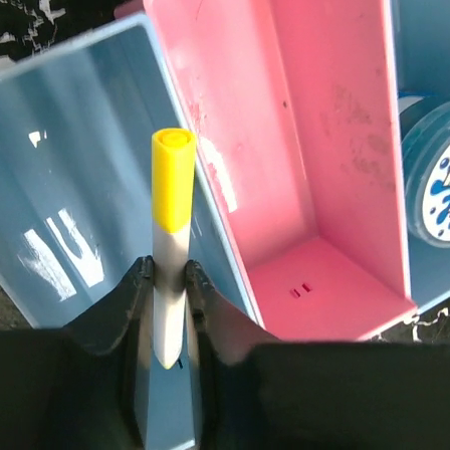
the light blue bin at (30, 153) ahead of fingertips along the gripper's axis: 5.0 centimeters
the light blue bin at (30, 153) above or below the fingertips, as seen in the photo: above
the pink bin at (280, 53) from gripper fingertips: 11.5 centimeters
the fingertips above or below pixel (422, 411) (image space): above
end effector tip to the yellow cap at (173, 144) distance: 6.1 centimeters
